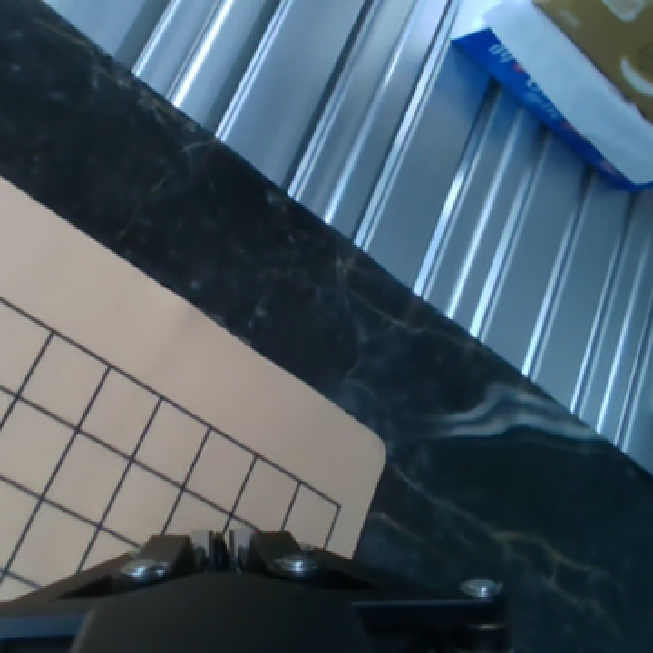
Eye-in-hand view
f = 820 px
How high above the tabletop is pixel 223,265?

0.0 cm

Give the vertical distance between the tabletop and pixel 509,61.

1.8 cm

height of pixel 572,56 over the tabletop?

4.2 cm

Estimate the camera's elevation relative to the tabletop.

25.3 cm

